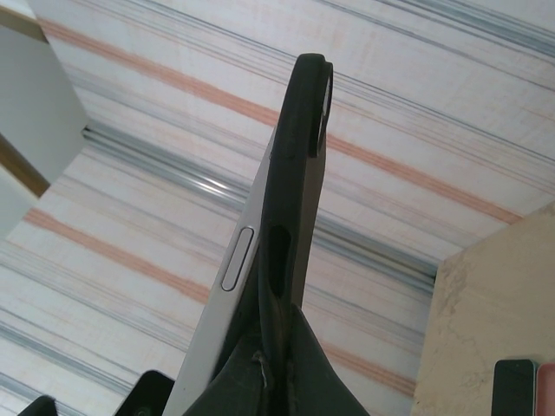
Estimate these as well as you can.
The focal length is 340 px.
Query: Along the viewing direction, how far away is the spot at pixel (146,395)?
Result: About 17.2 cm.
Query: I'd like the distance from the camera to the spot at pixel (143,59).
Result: About 61.4 cm.
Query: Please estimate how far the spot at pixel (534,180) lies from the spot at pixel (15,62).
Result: About 175.1 cm.
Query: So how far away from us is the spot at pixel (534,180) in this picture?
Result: About 49.3 cm.
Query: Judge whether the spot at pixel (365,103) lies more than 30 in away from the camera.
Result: No.
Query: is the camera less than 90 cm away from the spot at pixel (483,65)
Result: Yes.
